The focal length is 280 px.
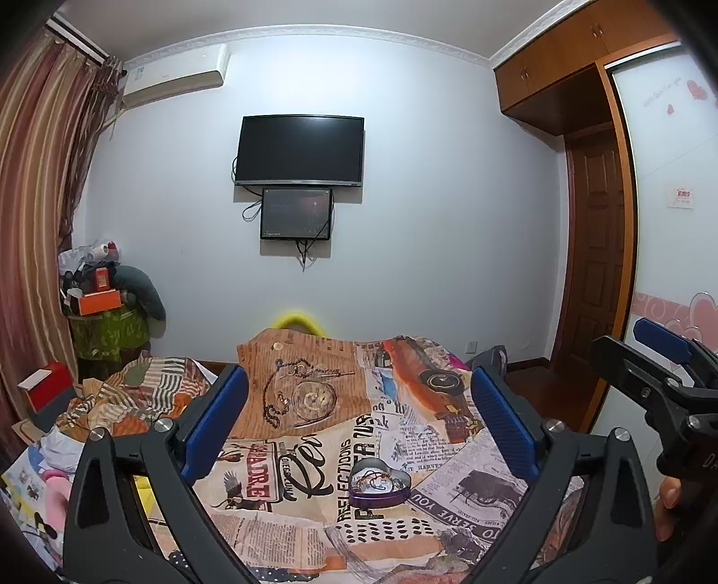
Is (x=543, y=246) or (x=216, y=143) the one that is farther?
(x=543, y=246)

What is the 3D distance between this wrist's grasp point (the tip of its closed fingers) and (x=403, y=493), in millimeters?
343

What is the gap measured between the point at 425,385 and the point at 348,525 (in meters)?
0.612

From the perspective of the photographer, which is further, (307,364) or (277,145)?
(277,145)

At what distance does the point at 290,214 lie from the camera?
1.435 meters

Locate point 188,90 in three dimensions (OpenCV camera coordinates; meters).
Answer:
(-1.166, -1.346, 1.228)

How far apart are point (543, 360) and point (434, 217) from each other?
5.324 feet

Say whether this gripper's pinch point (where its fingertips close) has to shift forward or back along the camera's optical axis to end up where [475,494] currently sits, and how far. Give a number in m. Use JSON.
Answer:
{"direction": "forward", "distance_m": 0.194}

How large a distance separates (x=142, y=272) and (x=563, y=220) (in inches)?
121.02

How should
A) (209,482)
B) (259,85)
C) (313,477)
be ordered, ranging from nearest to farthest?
1. (209,482)
2. (313,477)
3. (259,85)

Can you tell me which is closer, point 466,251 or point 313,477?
point 313,477

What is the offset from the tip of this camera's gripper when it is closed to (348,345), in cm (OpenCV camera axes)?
(-4.2, 18.1, 91.4)

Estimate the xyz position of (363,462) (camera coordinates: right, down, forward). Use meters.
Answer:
(0.005, 0.290, 0.398)

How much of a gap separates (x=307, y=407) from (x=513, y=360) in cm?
191.5

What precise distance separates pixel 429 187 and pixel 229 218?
4.021 ft

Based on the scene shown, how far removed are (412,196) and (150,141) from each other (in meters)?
1.812

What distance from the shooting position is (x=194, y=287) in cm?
147.8

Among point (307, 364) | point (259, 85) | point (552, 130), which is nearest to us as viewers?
point (307, 364)

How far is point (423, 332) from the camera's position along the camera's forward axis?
1.772 m

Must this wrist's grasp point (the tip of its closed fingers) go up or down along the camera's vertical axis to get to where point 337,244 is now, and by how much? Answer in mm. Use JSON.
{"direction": "up", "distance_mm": 297}

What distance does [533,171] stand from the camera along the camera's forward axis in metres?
1.696

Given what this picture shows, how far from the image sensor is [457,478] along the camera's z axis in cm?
37.1

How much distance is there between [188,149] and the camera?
4.340 ft

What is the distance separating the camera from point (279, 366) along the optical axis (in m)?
0.767

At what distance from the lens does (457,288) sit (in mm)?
1754

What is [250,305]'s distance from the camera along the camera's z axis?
61.41 inches

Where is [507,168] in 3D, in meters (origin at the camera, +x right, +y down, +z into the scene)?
(1.074, -0.877, 1.660)
